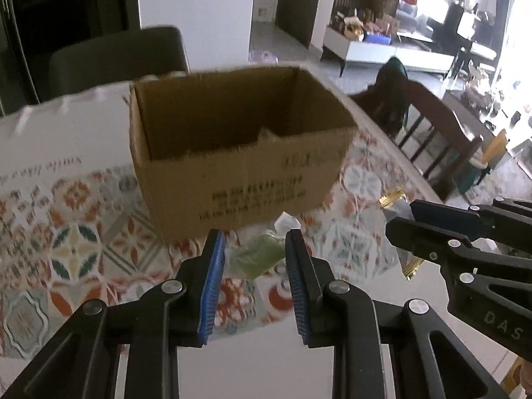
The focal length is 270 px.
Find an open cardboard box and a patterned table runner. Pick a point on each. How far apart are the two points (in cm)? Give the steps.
Open cardboard box: at (240, 153), depth ≈ 22.9 cm
Patterned table runner: at (40, 257), depth ≈ 26.7 cm
Offset in the image plane ≈ 31.3 cm
Depth offset = 26.7 - 22.9 = 3.8 cm
Total distance = √(offset in the image plane² + depth offset²) = √(31.3² + 3.8²) = 31.5 cm
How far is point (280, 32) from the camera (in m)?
3.023
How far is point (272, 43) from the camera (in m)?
2.720
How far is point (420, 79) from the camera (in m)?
2.632
